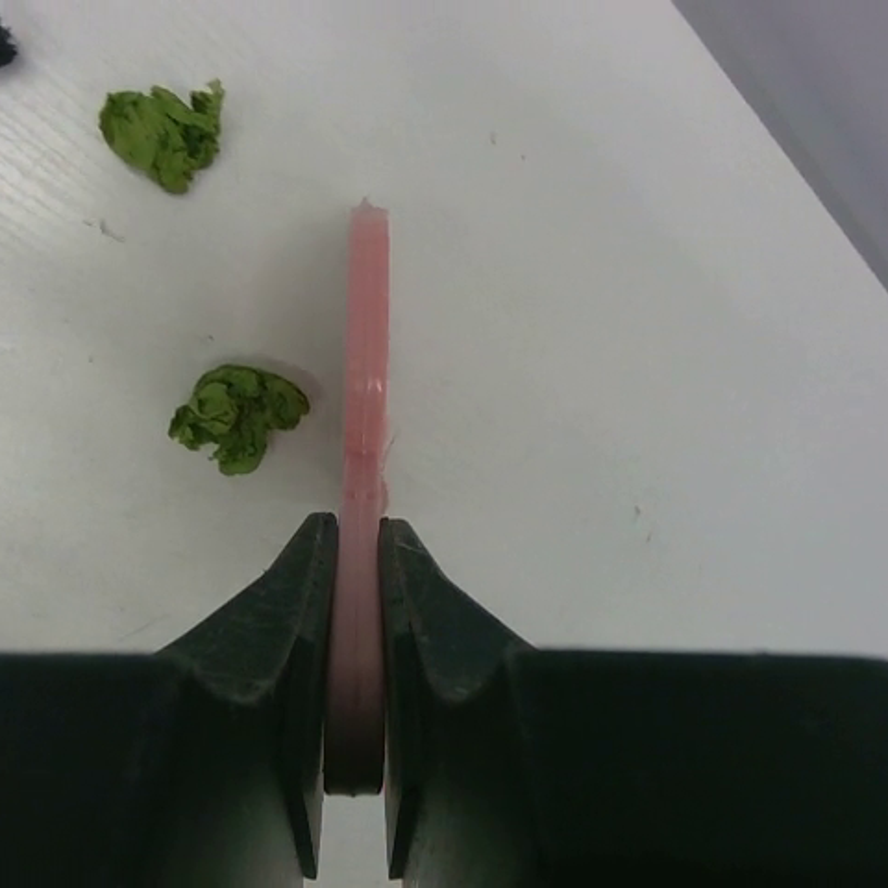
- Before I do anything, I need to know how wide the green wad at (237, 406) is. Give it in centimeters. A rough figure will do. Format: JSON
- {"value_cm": 3}
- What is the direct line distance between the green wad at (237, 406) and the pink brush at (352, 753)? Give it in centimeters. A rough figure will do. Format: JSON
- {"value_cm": 16}
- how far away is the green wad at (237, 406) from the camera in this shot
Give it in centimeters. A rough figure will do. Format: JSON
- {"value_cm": 25}
